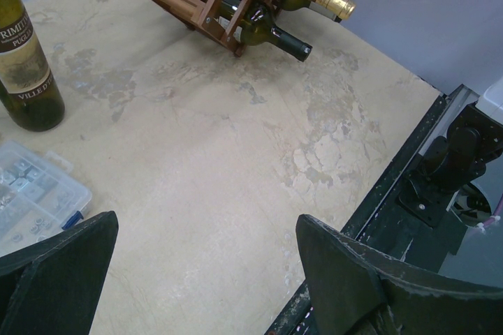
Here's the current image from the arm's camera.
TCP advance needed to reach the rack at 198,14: 32.2 centimeters.
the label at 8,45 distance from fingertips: 31.9 centimeters.
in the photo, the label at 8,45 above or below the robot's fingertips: Above.
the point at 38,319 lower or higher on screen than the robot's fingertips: Lower.
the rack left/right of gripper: Left.
